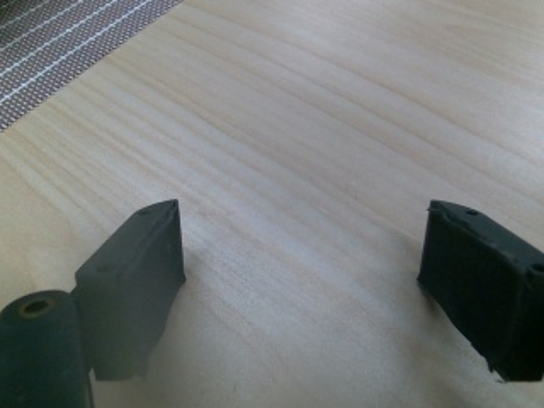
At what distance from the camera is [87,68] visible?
0.15 meters

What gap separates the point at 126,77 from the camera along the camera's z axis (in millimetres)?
144

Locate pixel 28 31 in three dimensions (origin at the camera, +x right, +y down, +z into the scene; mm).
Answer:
(-106, -75, 158)

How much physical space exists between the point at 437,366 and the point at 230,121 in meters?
0.10

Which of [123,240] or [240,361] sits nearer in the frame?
[123,240]

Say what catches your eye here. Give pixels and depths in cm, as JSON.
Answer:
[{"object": "mat", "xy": [21, 58], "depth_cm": 14.9}]

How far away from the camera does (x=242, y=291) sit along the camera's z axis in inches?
4.04

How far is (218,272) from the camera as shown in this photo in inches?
4.14

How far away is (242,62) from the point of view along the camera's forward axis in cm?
14.9

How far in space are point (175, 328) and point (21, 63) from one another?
0.13 m

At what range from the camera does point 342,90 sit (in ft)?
0.46

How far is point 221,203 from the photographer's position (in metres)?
0.12

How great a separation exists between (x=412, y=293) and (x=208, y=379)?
59mm

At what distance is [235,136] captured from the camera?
0.425 ft

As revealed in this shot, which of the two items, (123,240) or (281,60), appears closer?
(123,240)

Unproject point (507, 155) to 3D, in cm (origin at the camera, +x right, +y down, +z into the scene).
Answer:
(8.1, -1.7, 12.6)

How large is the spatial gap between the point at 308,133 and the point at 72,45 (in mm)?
108

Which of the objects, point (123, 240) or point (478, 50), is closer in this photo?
point (123, 240)
